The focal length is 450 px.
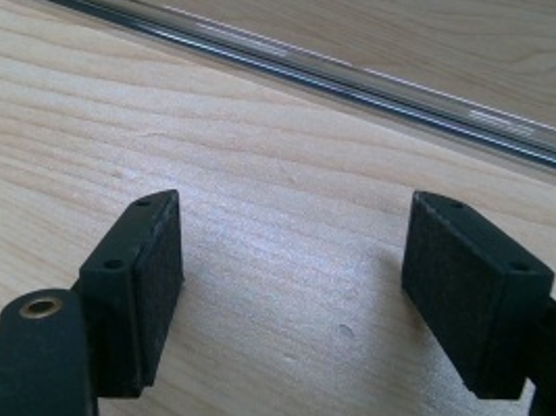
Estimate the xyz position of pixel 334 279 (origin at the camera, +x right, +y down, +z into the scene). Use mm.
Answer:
(13, 17, 107)

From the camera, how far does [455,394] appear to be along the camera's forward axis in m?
0.10

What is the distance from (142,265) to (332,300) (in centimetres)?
5.2

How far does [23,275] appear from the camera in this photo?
0.10 m

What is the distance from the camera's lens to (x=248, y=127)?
0.13 metres

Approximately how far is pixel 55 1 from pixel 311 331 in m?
0.14

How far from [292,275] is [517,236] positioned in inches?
2.24

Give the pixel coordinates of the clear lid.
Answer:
(442, 23)

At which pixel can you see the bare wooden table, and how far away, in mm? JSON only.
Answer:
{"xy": [26, 117], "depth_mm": 128}

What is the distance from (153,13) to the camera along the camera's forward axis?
151mm

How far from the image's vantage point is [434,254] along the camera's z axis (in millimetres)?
84

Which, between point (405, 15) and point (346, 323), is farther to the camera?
point (405, 15)

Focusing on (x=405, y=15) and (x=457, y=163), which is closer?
(x=457, y=163)

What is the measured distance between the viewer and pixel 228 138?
0.13 m

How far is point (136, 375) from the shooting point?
0.218ft

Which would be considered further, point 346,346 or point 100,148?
point 100,148

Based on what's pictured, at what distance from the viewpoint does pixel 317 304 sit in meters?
0.10

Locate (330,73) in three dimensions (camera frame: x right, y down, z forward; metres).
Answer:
(0.016, -0.041, 0.139)

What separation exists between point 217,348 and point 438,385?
4.7 centimetres
